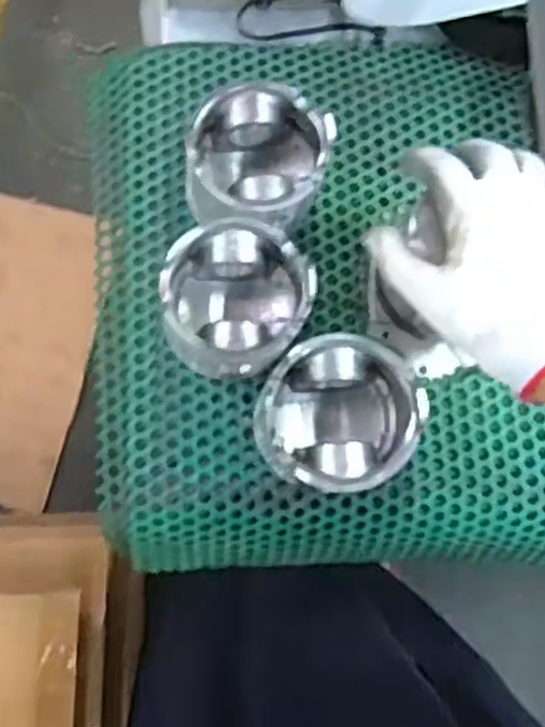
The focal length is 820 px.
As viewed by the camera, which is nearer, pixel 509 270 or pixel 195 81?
pixel 509 270

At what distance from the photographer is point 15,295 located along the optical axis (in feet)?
4.280

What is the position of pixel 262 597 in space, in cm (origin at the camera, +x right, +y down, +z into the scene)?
(-1.1, 20.8, 76.4)

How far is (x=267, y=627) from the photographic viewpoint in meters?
0.716

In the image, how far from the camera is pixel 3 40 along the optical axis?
1.414 m

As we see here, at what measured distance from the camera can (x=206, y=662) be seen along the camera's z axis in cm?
73.5

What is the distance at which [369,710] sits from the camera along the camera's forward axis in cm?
58.2

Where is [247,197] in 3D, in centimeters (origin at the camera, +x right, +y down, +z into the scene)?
(-1.7, -11.0, 52.7)

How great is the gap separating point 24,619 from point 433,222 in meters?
0.551

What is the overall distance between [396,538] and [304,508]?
0.071 meters

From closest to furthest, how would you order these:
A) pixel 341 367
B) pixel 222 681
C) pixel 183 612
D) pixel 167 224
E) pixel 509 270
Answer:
pixel 509 270, pixel 341 367, pixel 167 224, pixel 222 681, pixel 183 612

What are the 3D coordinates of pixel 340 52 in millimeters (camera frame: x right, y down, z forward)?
(54, -248, 632)

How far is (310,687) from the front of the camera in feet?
2.014

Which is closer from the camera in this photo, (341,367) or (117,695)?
(341,367)

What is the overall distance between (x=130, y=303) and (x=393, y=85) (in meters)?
0.266

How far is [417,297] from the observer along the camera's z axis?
48.9cm

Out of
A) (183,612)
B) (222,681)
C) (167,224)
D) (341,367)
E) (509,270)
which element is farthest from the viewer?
(183,612)

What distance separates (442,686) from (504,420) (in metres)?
0.235

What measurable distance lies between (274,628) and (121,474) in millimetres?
238

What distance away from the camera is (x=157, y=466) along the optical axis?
549mm

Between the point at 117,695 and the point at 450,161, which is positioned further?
the point at 117,695

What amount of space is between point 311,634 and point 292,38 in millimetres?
487

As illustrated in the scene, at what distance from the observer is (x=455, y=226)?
476mm
